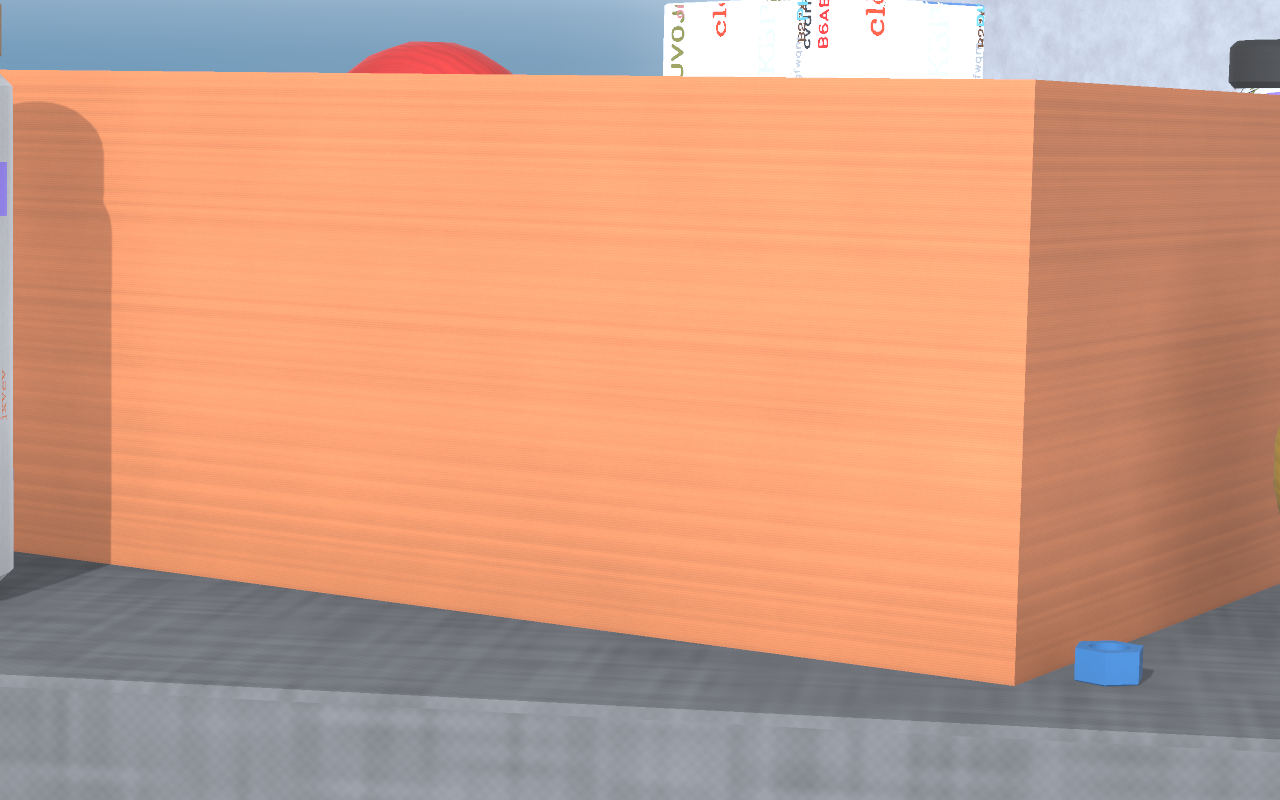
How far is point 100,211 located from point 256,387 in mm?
63

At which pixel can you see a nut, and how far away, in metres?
[1108,663], 0.552 metres

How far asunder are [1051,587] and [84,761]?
19.6cm

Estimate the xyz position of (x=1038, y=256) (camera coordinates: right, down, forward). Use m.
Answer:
(0.079, -0.028, 0.547)

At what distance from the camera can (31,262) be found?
68.4 centimetres

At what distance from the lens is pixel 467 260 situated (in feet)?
2.015

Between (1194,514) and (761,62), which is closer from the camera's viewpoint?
(1194,514)

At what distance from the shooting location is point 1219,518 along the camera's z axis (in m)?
0.645

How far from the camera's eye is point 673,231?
1.921 feet

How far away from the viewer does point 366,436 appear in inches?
24.91

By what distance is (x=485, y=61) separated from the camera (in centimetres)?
80.9

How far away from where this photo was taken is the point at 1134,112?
58.4 cm

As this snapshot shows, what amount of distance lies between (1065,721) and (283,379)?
0.216 metres

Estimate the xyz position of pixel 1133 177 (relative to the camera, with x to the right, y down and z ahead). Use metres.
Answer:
(0.104, -0.047, 0.586)

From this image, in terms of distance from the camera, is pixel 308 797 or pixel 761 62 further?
pixel 761 62

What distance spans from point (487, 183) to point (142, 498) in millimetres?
128

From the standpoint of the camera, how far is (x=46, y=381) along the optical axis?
0.684 meters

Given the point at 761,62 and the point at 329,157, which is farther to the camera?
the point at 761,62
